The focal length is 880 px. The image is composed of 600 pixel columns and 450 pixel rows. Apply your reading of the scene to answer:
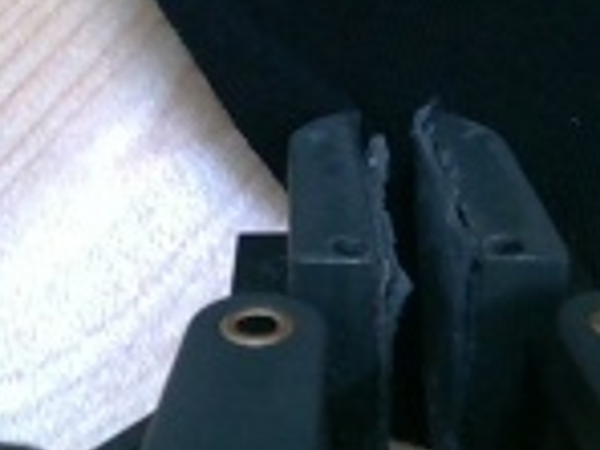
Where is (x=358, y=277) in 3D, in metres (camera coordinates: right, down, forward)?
(0.005, 0.004, 0.075)

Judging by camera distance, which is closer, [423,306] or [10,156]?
[423,306]

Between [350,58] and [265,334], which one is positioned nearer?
[265,334]

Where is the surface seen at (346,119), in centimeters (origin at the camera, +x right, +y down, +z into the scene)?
(0.5, -1.2, 9.8)

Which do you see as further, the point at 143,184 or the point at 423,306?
the point at 143,184

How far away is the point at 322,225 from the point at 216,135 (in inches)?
1.42

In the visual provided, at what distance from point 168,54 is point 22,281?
0.114ft

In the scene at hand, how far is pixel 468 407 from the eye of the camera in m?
0.080

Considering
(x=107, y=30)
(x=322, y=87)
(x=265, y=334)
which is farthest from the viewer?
(x=107, y=30)

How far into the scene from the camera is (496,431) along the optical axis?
80 mm

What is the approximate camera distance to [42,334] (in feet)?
0.364

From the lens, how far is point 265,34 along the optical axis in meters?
0.102

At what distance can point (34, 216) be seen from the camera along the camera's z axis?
115mm

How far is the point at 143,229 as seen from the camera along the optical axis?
0.115 m

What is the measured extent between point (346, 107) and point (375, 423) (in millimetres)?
37

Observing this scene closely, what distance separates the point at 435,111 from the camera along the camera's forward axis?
99 mm

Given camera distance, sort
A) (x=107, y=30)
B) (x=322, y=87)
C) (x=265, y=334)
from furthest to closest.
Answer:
(x=107, y=30) > (x=322, y=87) > (x=265, y=334)

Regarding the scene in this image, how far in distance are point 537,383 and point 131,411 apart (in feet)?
0.173

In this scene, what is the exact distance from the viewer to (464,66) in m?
0.104

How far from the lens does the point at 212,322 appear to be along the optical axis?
0.238 feet

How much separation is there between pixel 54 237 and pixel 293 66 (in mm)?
40

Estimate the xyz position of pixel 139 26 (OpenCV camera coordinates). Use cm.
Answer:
(-2.2, -2.7, 11.8)

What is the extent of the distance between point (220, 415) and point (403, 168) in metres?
0.044
